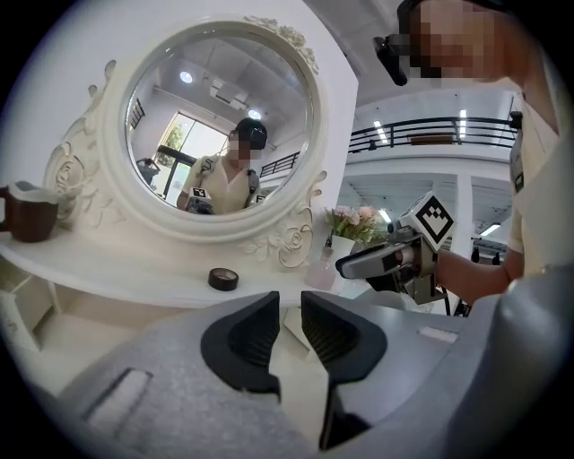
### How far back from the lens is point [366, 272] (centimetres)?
About 16.7 cm from the camera.

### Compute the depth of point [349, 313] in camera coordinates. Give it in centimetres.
I'd estimate 6.8 cm.

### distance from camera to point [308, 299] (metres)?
It's roughly 0.096 m from the lens.

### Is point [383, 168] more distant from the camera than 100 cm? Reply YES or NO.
YES

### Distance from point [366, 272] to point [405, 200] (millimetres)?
That's roughly 3680 mm.

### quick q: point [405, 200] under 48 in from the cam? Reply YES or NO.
NO

